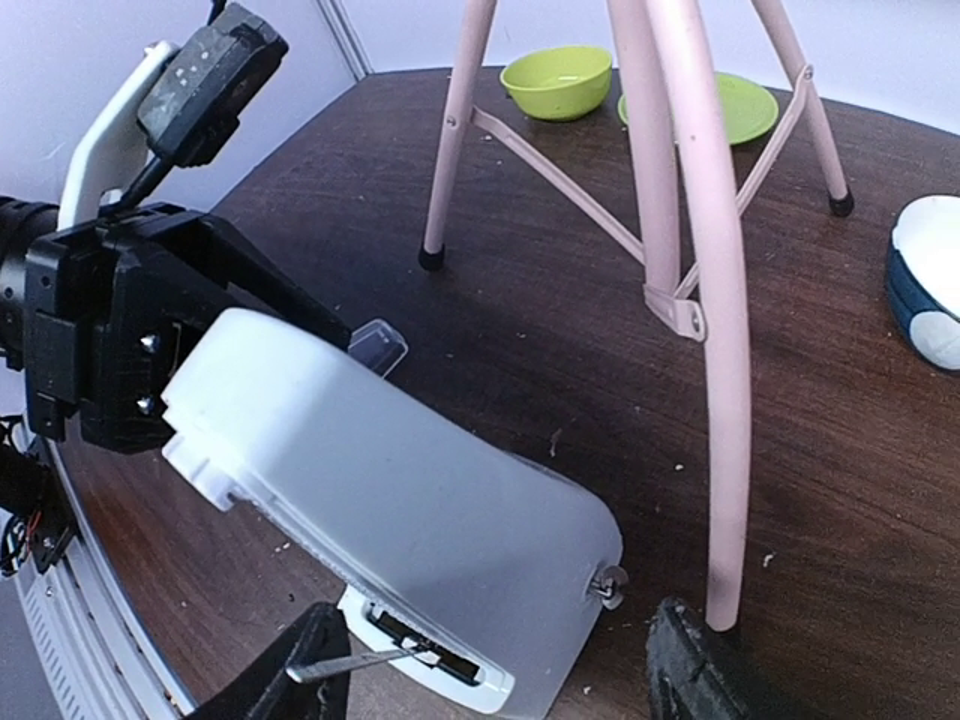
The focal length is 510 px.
| the stand leg near (x=477, y=21) offset from the jaw tips along pointing direction | 161 millimetres |
| the stand leg near (x=477, y=21) lateral offset from the fingertips | left by 6 millimetres |
